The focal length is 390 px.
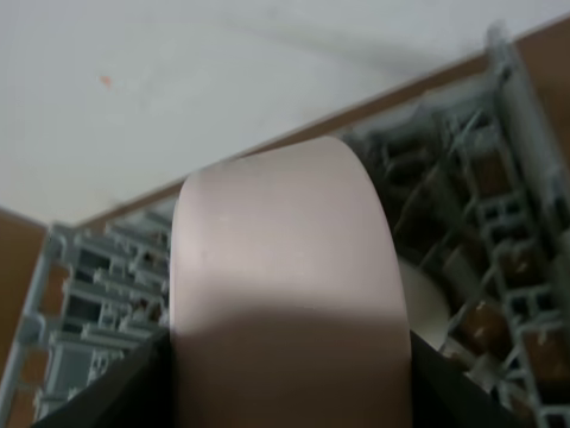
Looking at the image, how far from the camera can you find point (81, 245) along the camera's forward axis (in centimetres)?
45.6

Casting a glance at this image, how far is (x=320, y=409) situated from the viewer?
78 millimetres

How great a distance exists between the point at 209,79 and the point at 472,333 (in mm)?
308

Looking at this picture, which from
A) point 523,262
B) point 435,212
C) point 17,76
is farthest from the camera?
point 17,76

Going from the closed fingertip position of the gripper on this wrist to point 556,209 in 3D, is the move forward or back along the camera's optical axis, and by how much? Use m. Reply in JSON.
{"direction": "forward", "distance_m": 0.093}

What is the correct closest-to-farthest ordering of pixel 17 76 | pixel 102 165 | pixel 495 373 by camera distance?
pixel 495 373 → pixel 17 76 → pixel 102 165

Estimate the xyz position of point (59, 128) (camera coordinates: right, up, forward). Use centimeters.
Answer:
(-25.1, 9.5, 42.3)

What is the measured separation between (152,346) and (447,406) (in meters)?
0.058

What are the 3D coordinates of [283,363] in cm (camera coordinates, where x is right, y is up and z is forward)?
(0.0, -3.1, 7.9)

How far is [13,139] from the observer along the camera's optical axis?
0.438 metres

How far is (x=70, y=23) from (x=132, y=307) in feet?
0.958

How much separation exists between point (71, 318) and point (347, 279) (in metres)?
0.441

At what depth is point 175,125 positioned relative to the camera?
0.422m

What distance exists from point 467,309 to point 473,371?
40 mm

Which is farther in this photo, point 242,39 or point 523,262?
point 242,39

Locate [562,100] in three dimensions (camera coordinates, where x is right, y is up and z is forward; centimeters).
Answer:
(21.3, 8.7, 29.7)

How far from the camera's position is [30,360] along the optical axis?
0.389 meters

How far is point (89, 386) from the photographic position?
68 millimetres

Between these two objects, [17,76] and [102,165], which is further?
[102,165]

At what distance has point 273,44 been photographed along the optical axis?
0.338m

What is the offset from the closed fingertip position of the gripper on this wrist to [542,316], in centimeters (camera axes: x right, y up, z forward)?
(15.8, -2.9, 13.9)

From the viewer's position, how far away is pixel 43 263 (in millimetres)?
424

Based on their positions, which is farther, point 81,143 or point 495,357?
point 81,143

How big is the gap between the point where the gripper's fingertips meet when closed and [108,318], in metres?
0.417

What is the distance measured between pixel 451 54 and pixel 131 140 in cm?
34.7

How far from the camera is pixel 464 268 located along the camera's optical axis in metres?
0.258

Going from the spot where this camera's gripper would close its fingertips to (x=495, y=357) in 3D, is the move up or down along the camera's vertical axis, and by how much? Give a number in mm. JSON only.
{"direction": "down", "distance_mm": 57}
